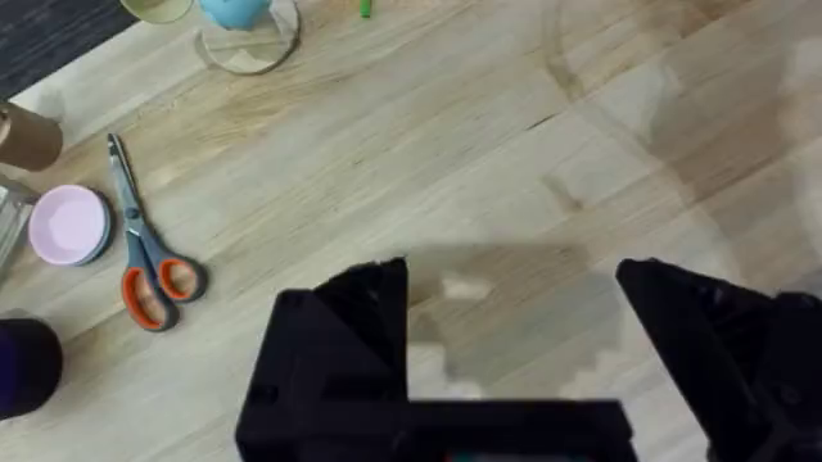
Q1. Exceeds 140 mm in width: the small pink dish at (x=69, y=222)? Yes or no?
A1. no

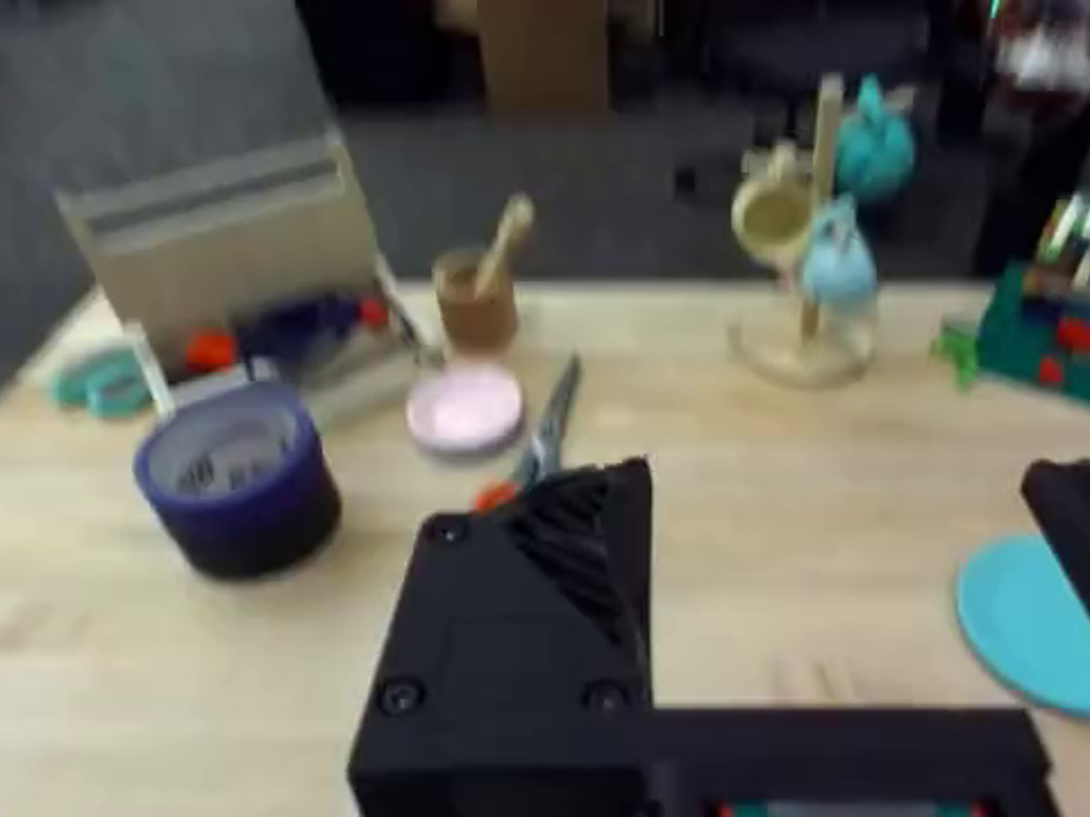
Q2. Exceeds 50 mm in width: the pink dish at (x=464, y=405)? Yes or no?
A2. yes

